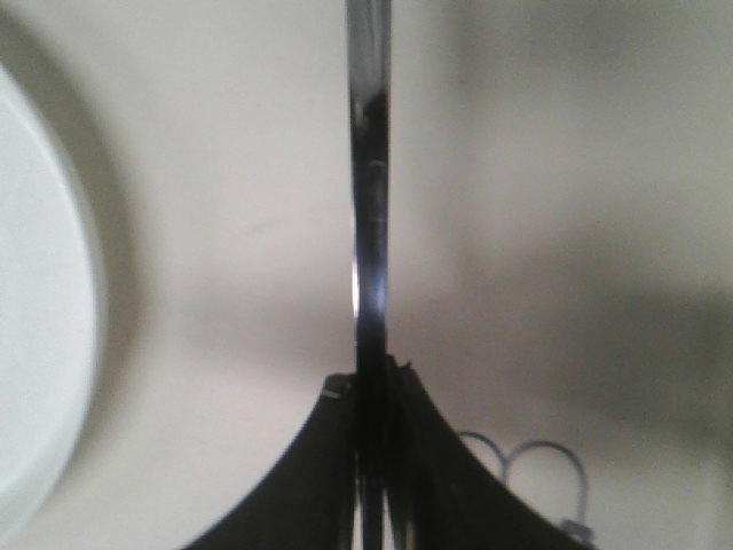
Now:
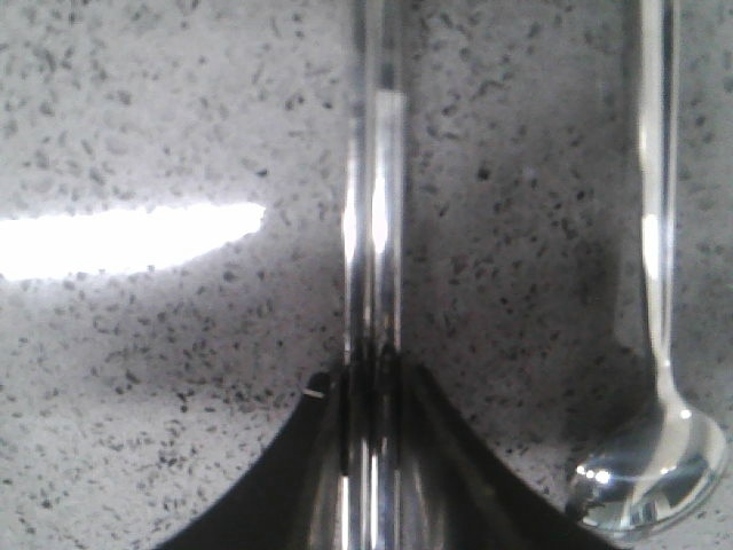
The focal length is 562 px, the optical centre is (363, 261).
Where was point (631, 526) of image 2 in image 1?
out of view
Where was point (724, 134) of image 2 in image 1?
out of view
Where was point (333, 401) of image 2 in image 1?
on the gripper
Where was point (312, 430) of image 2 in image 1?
on the gripper
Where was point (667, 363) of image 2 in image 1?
out of view
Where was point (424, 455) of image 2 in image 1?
on the gripper
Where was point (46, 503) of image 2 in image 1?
out of view
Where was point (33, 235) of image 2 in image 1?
out of view
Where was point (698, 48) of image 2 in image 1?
out of view
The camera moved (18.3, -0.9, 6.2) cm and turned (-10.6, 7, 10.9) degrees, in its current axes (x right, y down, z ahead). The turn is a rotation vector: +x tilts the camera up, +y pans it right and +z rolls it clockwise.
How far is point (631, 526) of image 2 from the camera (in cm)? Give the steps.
In image 1: out of view, so can't triangulate
Depth: about 13.7 cm
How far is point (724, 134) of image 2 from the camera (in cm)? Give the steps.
In image 1: out of view, so can't triangulate
Depth: about 11.3 cm
